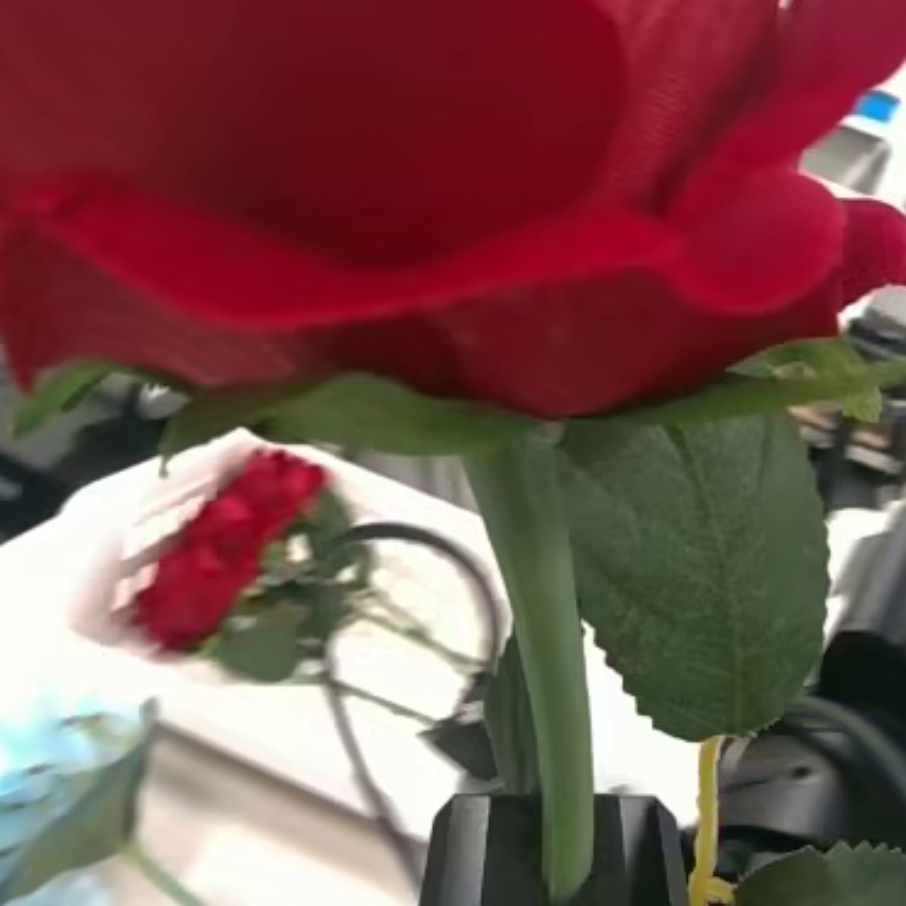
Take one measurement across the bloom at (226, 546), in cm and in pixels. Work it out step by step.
Actual size: about 6.0 cm
Edge pixels: (191, 520), (257, 570)
Apparent size = sqrt((257 - 191)^2 + (570 - 520)^2) = 83 px
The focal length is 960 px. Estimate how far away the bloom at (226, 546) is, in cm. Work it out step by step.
Depth = focal length * actual size / apparent size = 960 * 6.0 / 83 = 69.4 cm
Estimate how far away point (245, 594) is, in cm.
69.2
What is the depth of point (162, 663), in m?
0.64
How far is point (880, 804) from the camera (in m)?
0.25
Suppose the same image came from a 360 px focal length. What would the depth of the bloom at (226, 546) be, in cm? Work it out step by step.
Depth = focal length * actual size / apparent size = 360 * 6.0 / 83 = 26.0 cm
